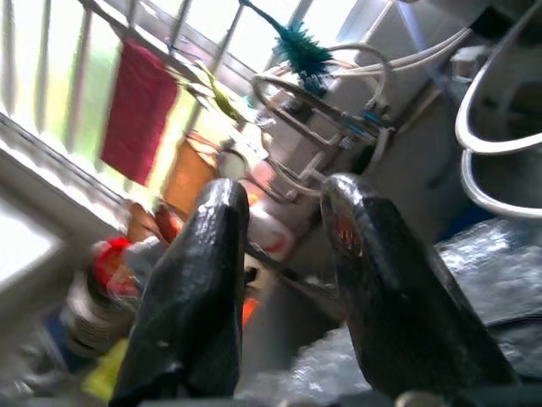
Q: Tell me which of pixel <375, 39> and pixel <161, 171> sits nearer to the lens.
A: Pixel <375, 39>
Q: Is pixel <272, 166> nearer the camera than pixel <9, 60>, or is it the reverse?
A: Pixel <272, 166>
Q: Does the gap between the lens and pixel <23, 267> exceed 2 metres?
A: No
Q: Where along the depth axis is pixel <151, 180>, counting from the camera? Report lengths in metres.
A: 0.892 metres
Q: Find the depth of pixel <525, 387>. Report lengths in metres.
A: 0.057 metres
